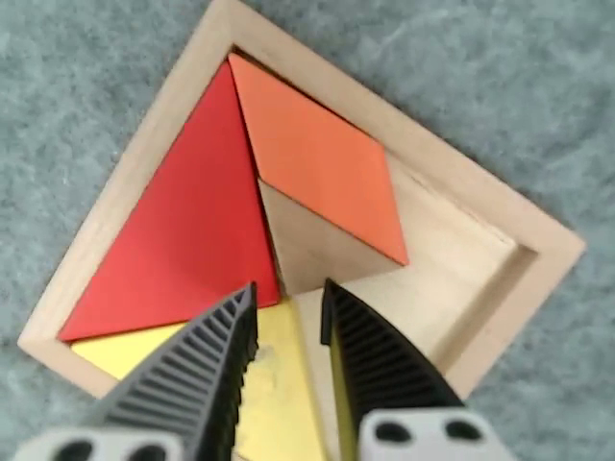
1. Point (68,43) is how far from the camera?
0.125 m
2. Estimate depth: point (422,57).
0.125 m
3. Is the gap between the camera and point (78,341) smaller than 0.28 m? Reply YES or NO.
YES
4. Give me the direct distance from point (78,341) to point (422,57).
0.138 m
